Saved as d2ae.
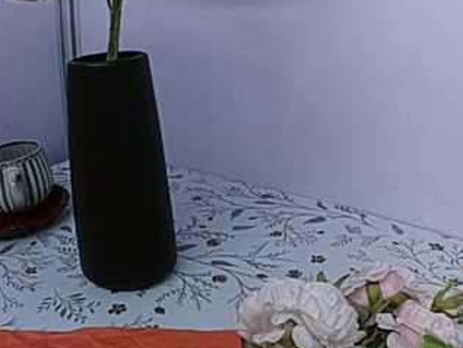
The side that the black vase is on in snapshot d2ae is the left.
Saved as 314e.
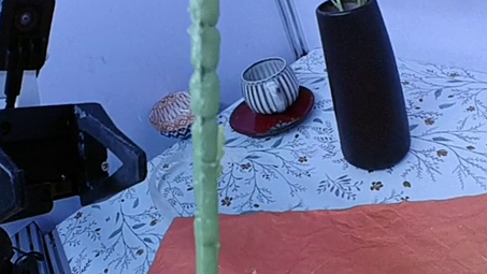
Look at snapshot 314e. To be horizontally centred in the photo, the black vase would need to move left.
